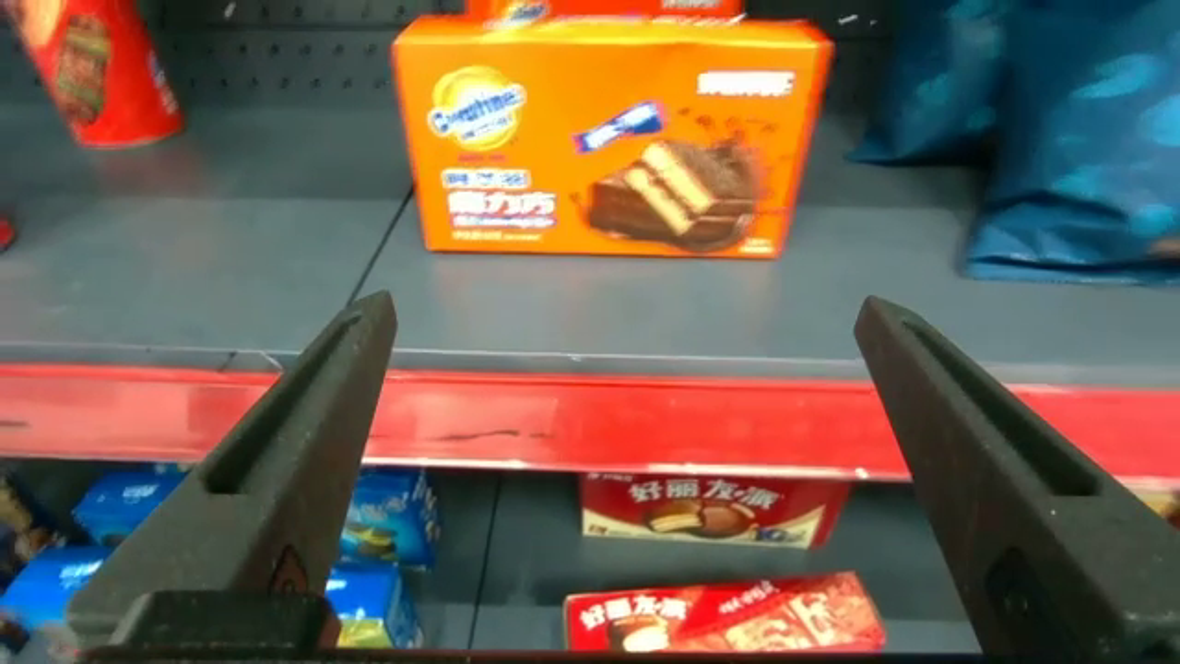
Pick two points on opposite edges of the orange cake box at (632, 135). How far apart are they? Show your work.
Physical size ≈ 18.8 cm
Edges: (406, 130), (808, 139)
Apparent size = √((808 − 406)² + (139 − 130)²) = 402 px
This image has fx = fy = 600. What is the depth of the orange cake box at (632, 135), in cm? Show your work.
Distance = focal length × physical size ÷ apparent size = 600 × 18.8 ÷ 402 = 28.1 cm
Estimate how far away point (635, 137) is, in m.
0.282
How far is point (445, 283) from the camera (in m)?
0.290
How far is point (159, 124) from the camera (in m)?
0.422
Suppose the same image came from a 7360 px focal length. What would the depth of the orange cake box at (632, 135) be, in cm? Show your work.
Distance = focal length × physical size ÷ apparent size = 7360 × 18.8 ÷ 402 = 344.2 cm
